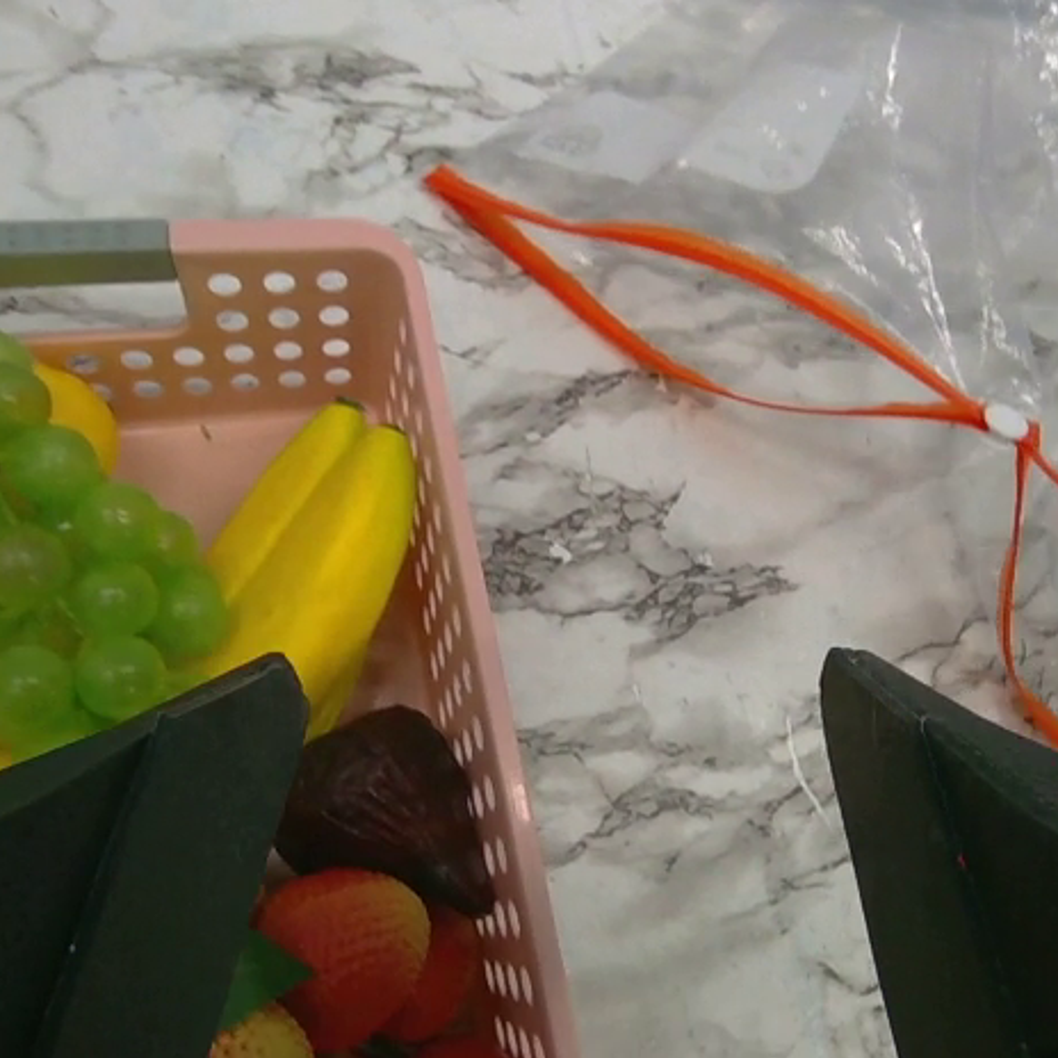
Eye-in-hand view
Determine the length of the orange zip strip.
8 inches
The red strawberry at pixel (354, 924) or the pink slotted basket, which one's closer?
the red strawberry
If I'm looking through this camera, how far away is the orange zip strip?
14 inches
